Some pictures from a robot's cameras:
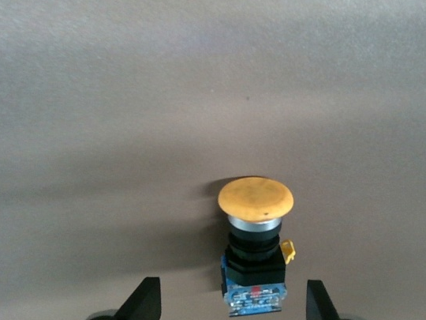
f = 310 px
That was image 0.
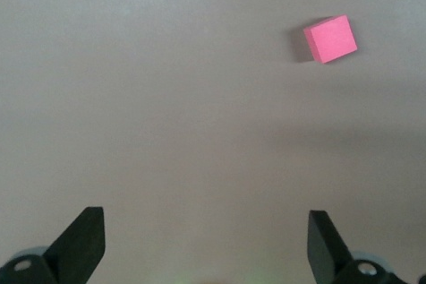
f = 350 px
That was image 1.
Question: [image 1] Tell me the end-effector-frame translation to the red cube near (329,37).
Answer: 170 mm to the right, 124 mm up and 397 mm forward, gripper frame.

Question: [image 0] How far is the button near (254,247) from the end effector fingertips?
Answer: I estimate 32 mm.

